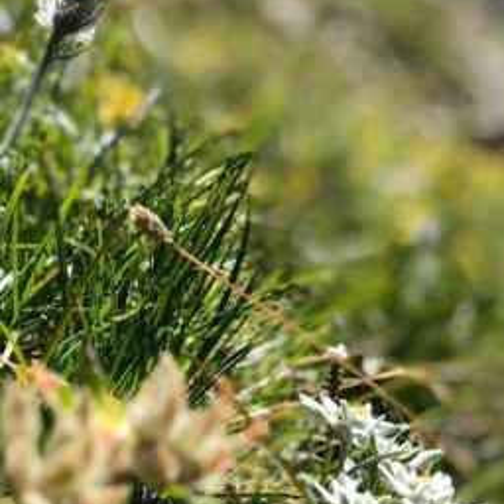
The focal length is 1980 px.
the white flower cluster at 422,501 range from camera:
24.7 inches
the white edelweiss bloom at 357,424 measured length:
1.7 inches
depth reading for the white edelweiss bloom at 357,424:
26.5 inches
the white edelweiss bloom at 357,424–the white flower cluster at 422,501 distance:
2.2 inches
